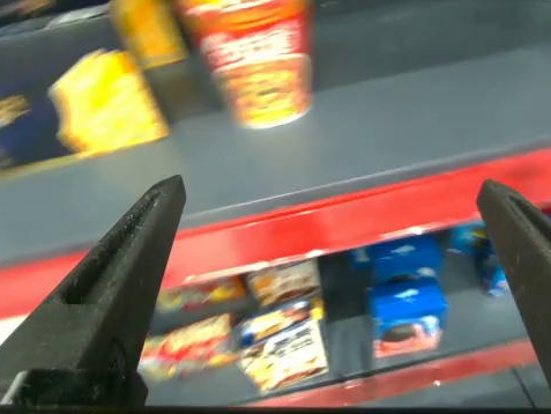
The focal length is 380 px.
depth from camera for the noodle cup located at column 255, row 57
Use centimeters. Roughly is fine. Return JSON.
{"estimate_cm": 27}
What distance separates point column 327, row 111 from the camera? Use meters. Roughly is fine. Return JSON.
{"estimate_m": 0.33}
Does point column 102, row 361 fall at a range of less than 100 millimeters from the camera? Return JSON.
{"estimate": true}
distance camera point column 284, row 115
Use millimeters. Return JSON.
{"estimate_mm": 320}
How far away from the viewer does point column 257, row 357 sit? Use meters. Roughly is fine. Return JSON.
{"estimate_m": 0.48}
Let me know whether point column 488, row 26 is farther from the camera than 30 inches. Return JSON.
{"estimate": false}
